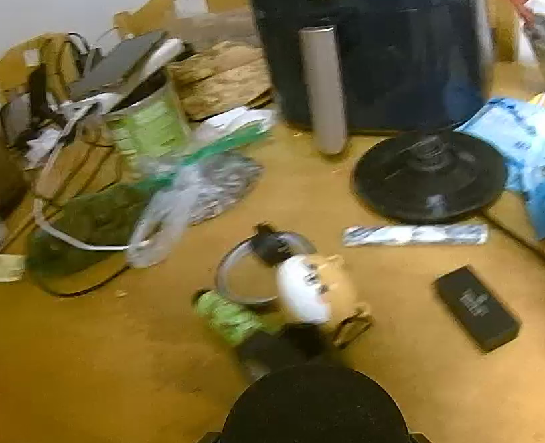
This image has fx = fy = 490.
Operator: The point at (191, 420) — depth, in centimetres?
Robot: 33.3
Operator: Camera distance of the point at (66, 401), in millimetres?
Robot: 380
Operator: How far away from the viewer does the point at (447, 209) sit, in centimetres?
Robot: 41.2
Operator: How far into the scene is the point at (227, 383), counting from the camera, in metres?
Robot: 0.349
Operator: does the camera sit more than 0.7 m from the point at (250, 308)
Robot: No
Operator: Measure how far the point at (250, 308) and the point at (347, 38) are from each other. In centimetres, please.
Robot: 28.5
